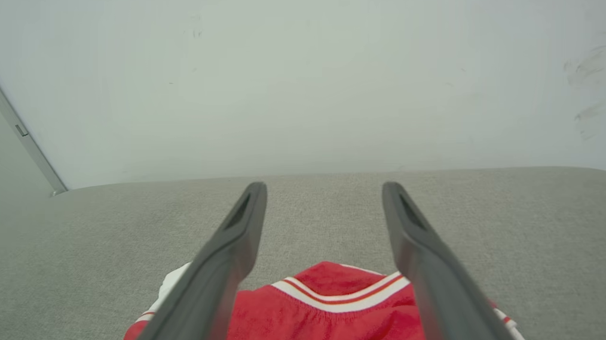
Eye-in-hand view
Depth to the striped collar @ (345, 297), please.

Roughly 24.6cm.

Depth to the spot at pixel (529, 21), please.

Roughly 46.4cm.

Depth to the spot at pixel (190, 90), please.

Roughly 68.2cm.

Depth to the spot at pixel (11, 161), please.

Roughly 83.7cm.

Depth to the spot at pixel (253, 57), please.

Roughly 61.1cm.

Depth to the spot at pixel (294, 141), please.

Roughly 68.4cm.

